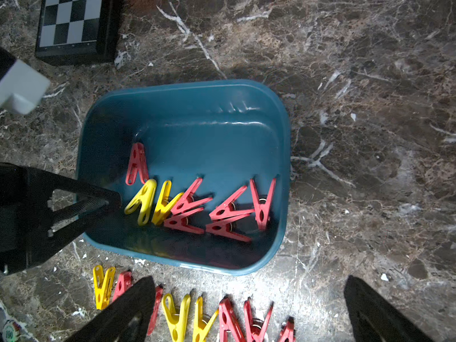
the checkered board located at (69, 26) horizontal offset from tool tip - Left by 28 centimeters.
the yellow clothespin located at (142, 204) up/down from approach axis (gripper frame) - Down by 6 centimeters.
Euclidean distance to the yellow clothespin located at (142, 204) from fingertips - 22 centimeters.
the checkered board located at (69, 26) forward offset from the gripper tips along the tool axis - 30 centimeters.
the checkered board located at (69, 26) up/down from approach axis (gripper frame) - Up by 15 centimeters.
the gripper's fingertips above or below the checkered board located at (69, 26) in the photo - Below.
